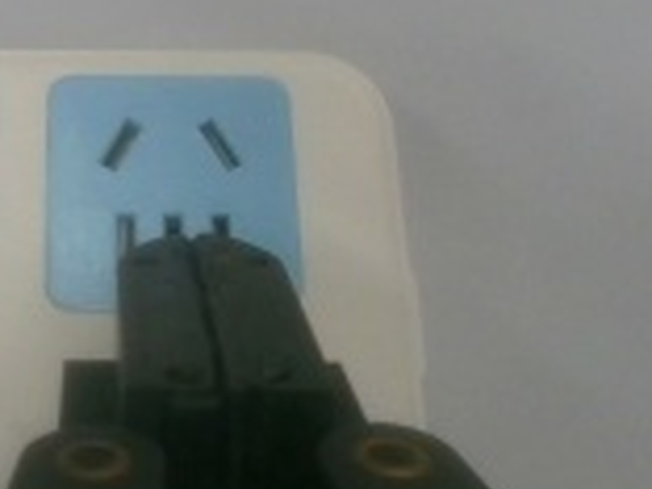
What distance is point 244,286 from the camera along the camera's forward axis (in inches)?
3.64

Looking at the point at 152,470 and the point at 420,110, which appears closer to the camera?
the point at 152,470

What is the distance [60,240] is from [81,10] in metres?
0.06

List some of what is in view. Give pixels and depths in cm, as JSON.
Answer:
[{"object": "end socket", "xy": [177, 177], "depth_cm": 12.5}]

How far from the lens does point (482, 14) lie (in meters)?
0.18

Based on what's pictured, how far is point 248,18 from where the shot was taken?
0.556ft

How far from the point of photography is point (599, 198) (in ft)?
0.57

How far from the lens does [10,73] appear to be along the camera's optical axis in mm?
123

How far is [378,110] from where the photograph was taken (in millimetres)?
137

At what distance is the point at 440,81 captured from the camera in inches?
6.89

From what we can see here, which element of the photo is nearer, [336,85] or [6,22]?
[336,85]

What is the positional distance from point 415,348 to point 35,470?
68mm

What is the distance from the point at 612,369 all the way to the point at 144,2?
0.338ft

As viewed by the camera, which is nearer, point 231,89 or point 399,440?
point 399,440

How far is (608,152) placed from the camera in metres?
0.18

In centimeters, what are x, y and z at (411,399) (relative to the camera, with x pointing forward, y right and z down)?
(12.5, 1.0, 2.0)

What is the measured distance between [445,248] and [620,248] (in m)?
0.03

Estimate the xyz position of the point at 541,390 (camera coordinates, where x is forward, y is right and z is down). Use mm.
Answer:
(161, 34, 24)
